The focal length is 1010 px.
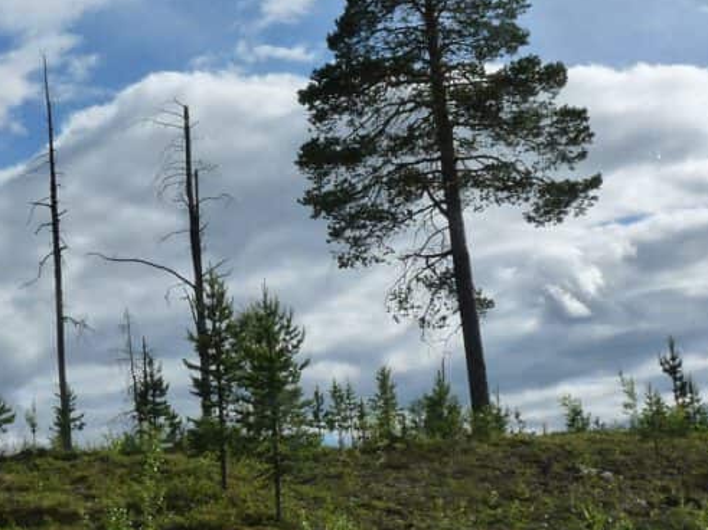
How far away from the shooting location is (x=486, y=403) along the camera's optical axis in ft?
96.4

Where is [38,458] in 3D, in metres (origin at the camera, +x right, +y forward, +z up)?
(-8.26, 25.97, -5.09)

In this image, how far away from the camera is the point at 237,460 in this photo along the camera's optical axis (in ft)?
82.4

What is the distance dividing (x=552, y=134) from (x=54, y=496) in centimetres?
1738

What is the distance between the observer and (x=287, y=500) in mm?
21957

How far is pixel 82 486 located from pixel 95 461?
266cm

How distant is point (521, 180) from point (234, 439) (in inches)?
529

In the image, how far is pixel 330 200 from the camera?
30202 mm

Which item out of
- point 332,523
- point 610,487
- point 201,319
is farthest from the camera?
point 201,319

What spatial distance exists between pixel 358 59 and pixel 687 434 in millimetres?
14378

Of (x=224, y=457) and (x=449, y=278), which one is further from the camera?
(x=449, y=278)

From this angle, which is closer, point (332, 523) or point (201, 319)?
point (332, 523)

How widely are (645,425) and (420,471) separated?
7.86m

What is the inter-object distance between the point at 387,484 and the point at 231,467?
154 inches

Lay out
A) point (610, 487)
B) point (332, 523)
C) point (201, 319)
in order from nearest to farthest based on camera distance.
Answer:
point (332, 523), point (610, 487), point (201, 319)

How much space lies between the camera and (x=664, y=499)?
23.2 meters

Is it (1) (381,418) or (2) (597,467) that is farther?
(1) (381,418)

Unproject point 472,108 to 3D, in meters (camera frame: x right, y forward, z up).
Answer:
(3.43, 30.23, 4.63)

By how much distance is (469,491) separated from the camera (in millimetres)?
23109

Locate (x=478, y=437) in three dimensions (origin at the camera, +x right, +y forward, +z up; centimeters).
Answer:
(326, 2833, -461)

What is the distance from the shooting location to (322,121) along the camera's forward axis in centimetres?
3061

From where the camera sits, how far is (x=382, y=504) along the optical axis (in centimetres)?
2205

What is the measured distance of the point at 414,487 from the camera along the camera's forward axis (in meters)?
23.4
